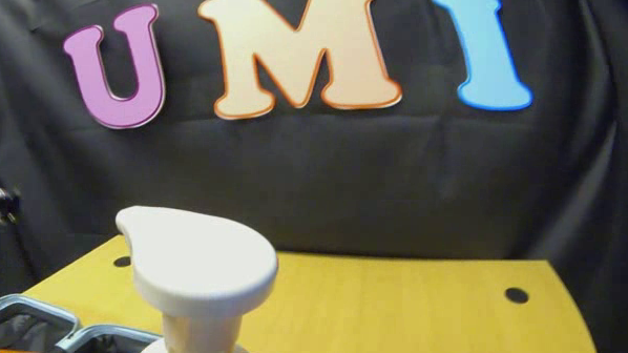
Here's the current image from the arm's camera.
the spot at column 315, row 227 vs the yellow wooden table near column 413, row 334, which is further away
The spot at column 315, row 227

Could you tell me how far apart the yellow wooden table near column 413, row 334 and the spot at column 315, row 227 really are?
13.6 in

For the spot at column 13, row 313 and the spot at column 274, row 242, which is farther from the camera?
The spot at column 274, row 242

